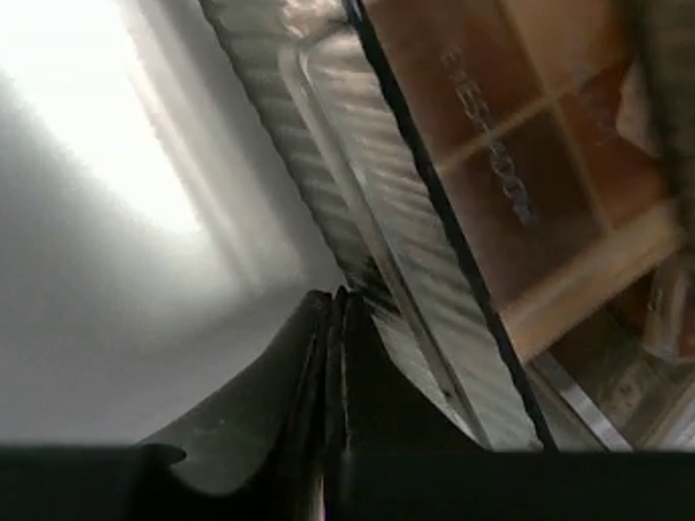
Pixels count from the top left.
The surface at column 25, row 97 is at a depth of 121 mm.
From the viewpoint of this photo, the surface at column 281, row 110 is 130 mm away.
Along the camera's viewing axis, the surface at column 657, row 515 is 32 mm out.
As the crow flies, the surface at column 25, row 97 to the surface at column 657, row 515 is 114 mm.
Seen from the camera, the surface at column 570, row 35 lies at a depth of 116 mm.
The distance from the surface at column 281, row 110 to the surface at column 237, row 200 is 20 mm.
